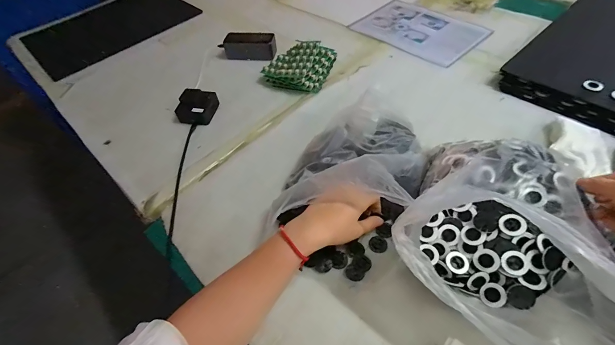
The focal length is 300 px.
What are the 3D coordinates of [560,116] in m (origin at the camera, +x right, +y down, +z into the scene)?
(0.452, -0.099, 0.567)

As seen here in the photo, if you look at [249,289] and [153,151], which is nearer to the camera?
[249,289]

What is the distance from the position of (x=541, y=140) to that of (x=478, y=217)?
287mm

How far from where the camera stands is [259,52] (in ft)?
2.56

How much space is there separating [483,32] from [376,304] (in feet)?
2.45

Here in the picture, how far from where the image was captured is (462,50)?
0.75 m

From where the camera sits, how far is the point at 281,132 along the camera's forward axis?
2.009 feet

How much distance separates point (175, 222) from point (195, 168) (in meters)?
0.12

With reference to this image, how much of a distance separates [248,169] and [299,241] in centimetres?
21.8

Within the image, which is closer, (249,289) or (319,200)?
(249,289)

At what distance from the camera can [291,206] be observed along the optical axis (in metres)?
0.42

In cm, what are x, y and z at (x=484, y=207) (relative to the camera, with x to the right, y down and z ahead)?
(22.3, 4.4, 39.3)

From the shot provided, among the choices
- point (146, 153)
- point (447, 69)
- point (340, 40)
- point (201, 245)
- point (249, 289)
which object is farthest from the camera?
point (340, 40)

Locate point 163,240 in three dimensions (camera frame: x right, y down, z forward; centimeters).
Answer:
(-24.0, 11.2, 48.7)

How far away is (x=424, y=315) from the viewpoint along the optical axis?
388 mm

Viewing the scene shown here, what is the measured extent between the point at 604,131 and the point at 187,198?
29.59 inches

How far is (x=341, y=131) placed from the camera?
550mm

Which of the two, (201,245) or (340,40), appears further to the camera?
(340,40)

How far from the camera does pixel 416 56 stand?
0.74 meters

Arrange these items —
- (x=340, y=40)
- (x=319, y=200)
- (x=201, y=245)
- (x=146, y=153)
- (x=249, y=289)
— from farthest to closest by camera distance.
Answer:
(x=340, y=40)
(x=146, y=153)
(x=201, y=245)
(x=319, y=200)
(x=249, y=289)

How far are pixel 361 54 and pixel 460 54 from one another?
0.751ft

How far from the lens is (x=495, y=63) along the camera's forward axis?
71.0 centimetres

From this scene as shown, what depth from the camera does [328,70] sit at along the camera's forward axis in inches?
28.94
